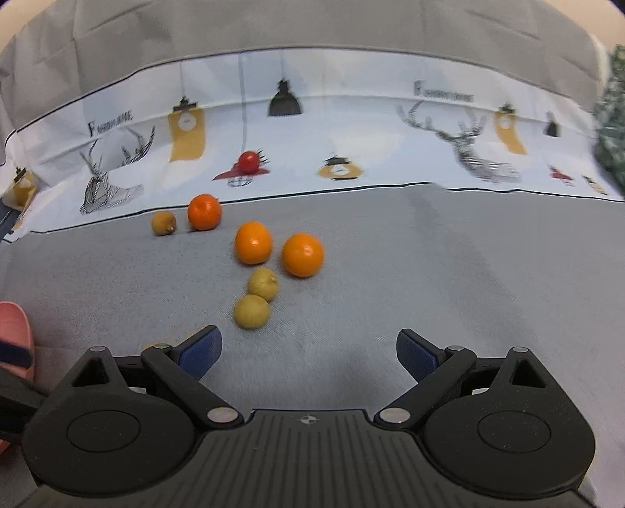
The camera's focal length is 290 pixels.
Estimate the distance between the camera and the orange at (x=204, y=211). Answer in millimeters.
295
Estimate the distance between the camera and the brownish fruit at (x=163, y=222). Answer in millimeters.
296
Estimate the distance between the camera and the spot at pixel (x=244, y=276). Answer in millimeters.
264
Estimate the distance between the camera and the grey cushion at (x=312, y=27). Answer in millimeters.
374
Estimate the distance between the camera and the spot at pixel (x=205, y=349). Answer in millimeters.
112
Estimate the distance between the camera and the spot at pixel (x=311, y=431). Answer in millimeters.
53
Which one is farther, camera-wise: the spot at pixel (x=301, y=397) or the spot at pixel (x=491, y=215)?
spot at pixel (x=491, y=215)
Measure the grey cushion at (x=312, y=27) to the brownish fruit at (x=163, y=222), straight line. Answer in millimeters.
393
